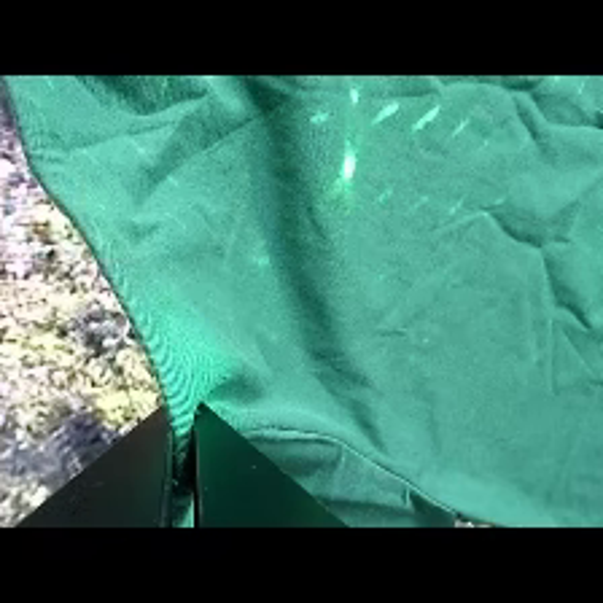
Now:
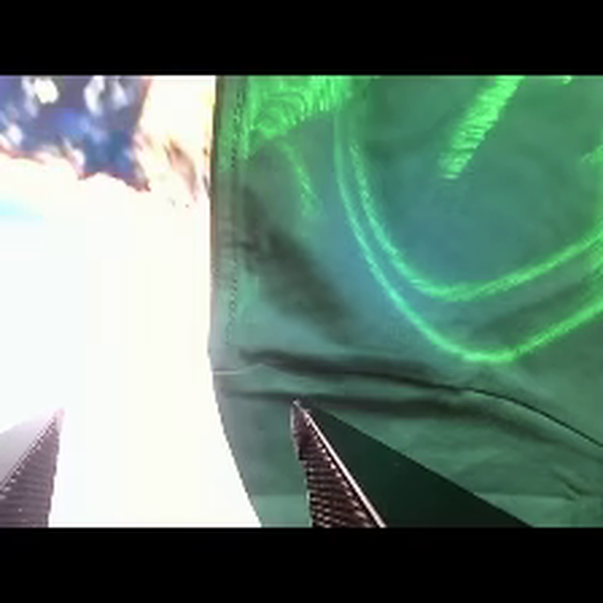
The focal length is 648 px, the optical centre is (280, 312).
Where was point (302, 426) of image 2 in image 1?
on the gripper
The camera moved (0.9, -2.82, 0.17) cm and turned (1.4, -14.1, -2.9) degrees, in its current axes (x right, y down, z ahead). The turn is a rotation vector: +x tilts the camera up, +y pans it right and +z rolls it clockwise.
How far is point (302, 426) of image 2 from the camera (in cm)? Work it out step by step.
Same point in image 1: it moves with the camera, so can't triangulate
Depth: about 16.2 cm
